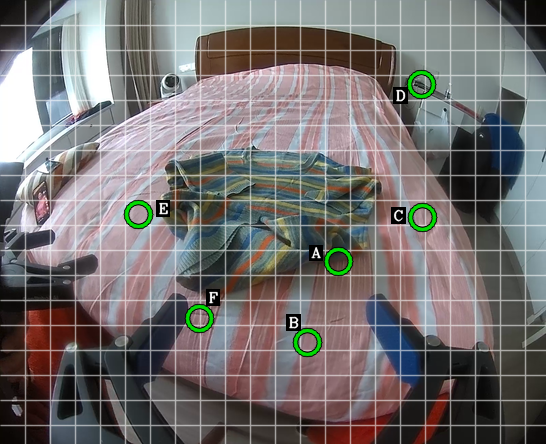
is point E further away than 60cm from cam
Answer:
no
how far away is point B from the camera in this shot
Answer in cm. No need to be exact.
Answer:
22cm
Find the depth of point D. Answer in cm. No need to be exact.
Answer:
112cm
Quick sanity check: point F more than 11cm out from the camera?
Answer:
yes
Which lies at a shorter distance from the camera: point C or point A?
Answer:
point A
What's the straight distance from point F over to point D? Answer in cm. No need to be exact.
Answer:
215cm
